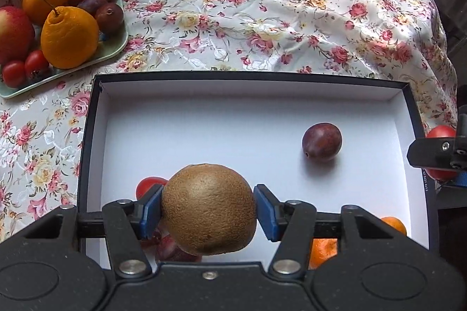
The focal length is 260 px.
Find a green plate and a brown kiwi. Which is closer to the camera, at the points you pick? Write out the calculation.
Green plate: pixel (110, 51), depth ≈ 27.0 cm
Brown kiwi: pixel (208, 205), depth ≈ 12.0 cm
Compare the depths: 12.0 < 27.0
Closer to the camera: brown kiwi
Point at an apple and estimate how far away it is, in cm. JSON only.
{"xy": [8, 35], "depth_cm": 21.8}
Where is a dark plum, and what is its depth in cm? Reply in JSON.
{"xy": [322, 143], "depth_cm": 20.9}
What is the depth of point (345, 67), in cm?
27.0
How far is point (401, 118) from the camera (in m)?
0.24
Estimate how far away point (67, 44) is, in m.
0.22
